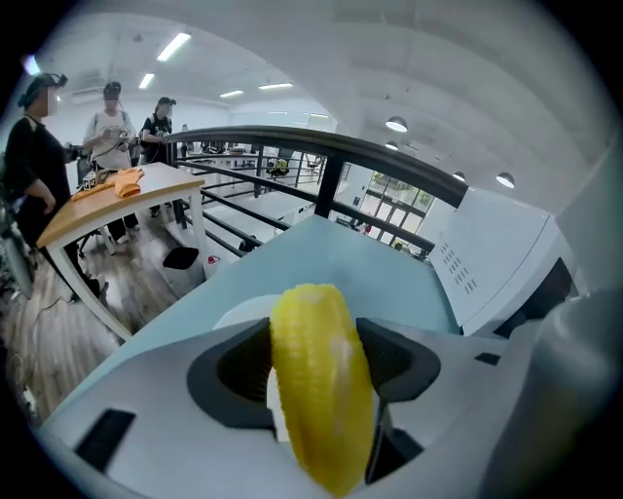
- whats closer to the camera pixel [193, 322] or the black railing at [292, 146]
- pixel [193, 322]
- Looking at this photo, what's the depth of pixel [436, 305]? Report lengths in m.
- 0.245 meters
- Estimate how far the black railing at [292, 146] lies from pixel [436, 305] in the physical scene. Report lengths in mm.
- 630 millimeters
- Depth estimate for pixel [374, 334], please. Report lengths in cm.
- 8.4 centimeters
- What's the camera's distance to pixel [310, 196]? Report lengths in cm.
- 54.1 centimeters
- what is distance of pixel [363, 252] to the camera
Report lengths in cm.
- 34.3 centimeters
